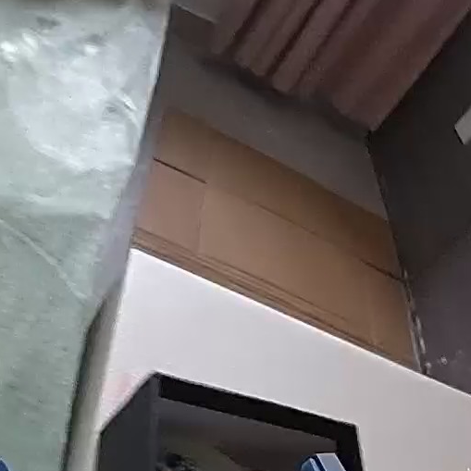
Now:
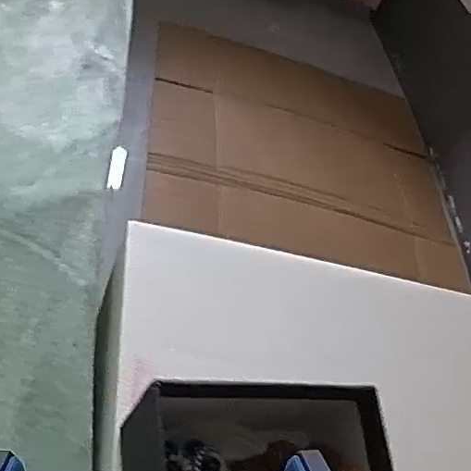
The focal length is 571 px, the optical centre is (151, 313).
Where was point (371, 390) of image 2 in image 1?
[353, 429]
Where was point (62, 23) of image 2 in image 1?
[94, 67]
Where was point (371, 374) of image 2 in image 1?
hidden
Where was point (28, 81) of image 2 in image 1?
[56, 108]
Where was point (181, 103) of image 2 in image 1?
[174, 186]
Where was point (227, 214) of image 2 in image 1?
hidden
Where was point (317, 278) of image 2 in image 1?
[301, 337]
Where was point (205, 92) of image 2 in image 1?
[199, 180]
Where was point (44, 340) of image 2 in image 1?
[36, 337]
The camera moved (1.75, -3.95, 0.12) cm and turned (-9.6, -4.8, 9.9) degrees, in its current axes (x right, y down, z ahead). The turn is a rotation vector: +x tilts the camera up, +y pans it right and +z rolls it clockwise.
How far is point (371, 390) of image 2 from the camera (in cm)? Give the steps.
In image 1: (353, 429)
Lens distortion: too large to triangulate
Depth by eye ~ 23.0 cm
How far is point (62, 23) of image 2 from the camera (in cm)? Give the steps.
In image 1: (94, 67)
Lens distortion: too large to triangulate
Depth by eye ~ 40.9 cm
